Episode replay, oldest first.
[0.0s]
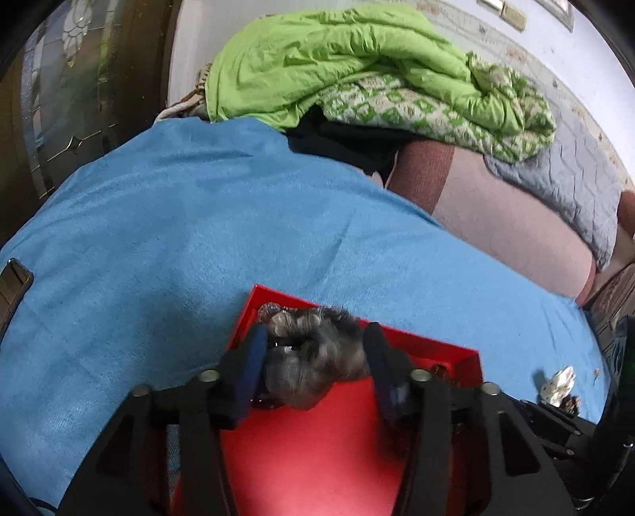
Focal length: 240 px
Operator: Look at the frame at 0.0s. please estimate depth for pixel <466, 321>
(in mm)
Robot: 280 mm.
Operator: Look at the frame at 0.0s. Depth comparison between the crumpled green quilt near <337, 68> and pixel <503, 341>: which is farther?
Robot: The crumpled green quilt near <337, 68>.
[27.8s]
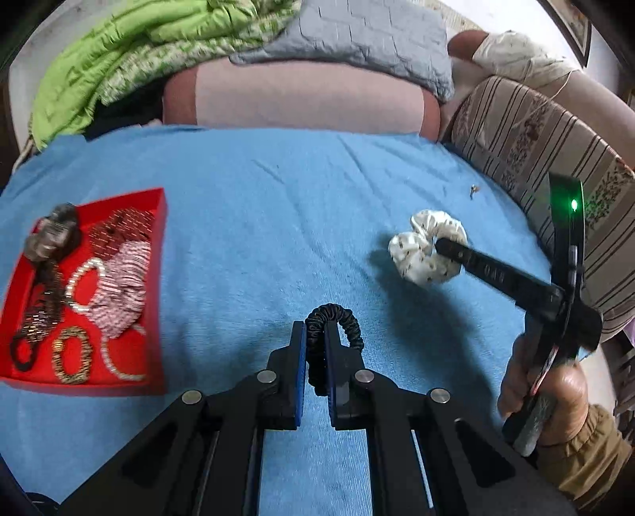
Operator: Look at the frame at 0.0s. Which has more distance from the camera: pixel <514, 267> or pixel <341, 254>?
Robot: Pixel <514, 267>.
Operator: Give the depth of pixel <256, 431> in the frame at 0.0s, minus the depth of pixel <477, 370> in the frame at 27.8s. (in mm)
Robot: -64 mm.
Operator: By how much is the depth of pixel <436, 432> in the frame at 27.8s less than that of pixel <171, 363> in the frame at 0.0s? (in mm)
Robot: 103 mm.
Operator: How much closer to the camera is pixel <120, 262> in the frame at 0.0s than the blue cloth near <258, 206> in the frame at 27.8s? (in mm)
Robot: 113 mm.
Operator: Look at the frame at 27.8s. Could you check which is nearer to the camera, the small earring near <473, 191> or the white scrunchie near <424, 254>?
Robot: The white scrunchie.
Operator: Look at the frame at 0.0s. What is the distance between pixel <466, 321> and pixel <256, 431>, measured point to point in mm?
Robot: 288 mm.
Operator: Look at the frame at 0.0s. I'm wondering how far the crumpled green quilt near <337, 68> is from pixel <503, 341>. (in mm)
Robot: 571 mm.
